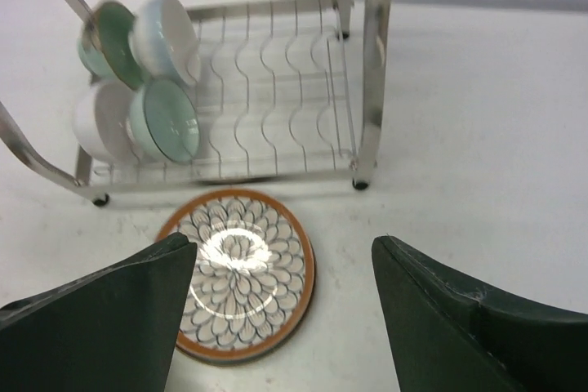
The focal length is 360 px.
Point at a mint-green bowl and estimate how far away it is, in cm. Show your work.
Pixel: (162, 118)
Opposite edges: (164, 78), (164, 161)
Span in the image = 161 − 78 = 83 px
Actual span ≈ 10.7 cm
Distance = focal length × actual span / span in the image = 360 × 10.7 / 83 = 46.4 cm
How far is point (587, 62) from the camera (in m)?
0.529
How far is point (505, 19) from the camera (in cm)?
56.8
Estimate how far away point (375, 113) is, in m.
0.352
